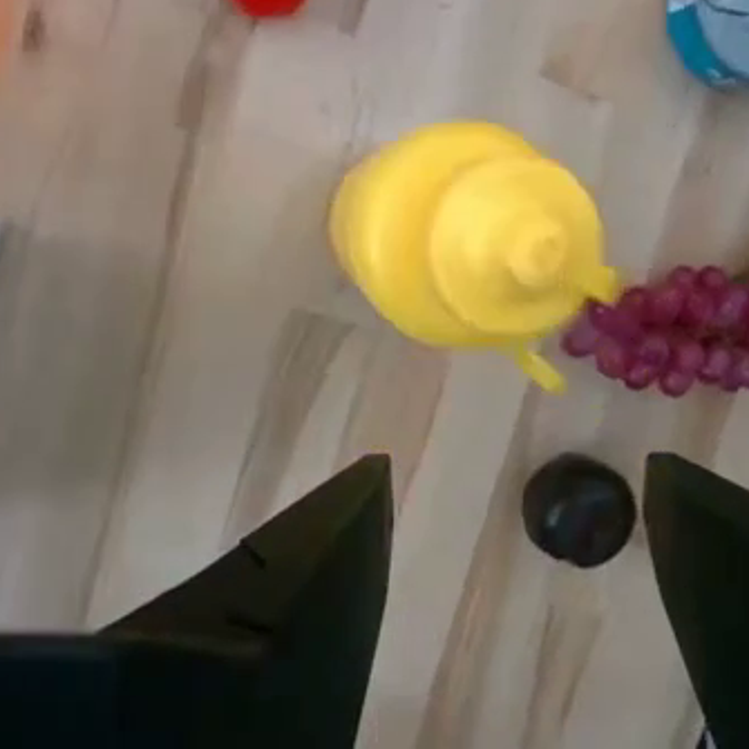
Along the image's horizontal, which way should someone push the dark plum to move it toward the bottle seen at column 463, row 235, left or right?
A. right B. left
Answer: B
With fake shallow focus locked on the nearest part of the scene, which of the dark plum or the bottle seen at column 463, row 235 would look crisper?
A. the dark plum B. the bottle
Answer: B
If you kept only the pixel columns with index above width / 2, would the dark plum still be visible?
A. no B. yes
Answer: B
A list sorted from nearest to farthest from the camera puts the bottle seen at column 463, row 235 before the dark plum. Is that order wrong or correct?
A. wrong B. correct
Answer: B
